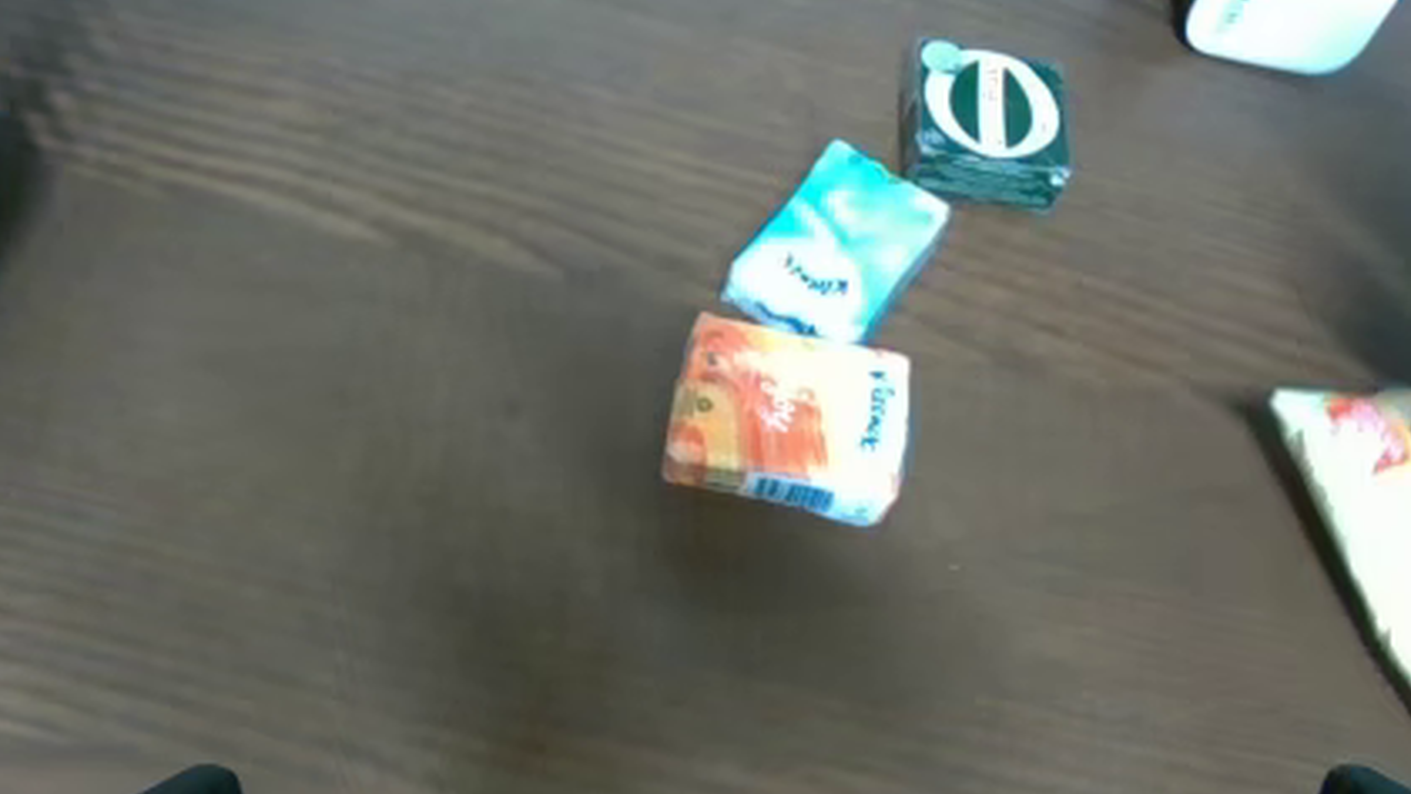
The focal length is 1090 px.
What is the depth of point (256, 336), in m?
0.352
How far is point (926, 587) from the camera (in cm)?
35.9
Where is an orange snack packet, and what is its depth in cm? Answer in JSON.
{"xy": [785, 433], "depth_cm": 34.3}
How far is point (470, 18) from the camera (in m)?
0.433
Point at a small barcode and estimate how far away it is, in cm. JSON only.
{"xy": [809, 497], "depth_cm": 34.7}
